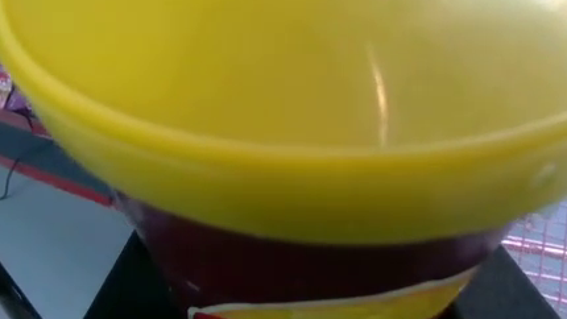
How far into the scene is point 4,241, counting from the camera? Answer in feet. around 4.8ft
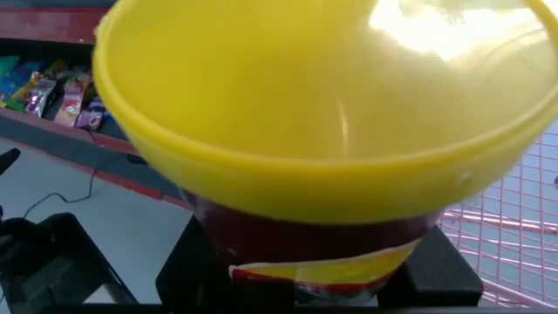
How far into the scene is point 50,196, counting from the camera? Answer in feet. around 5.1ft
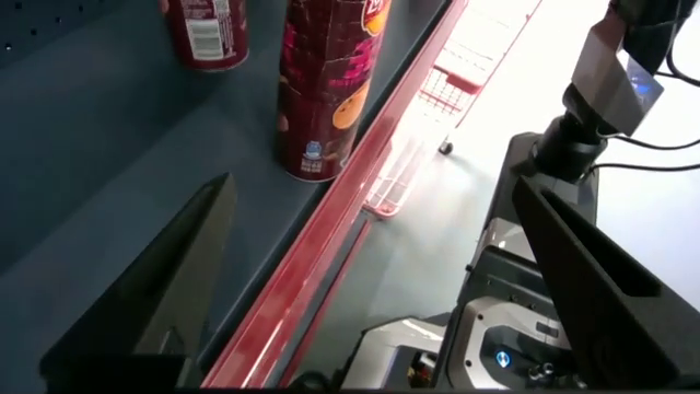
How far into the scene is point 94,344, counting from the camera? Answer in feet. around 0.2ft
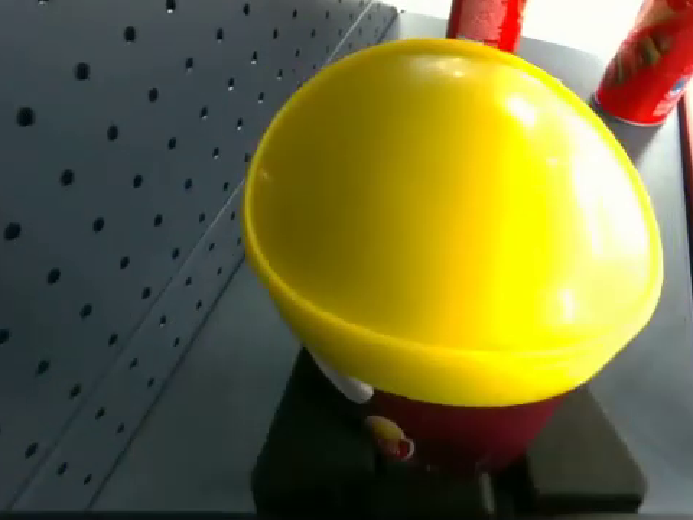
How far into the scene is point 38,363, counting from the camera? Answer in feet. around 0.6ft
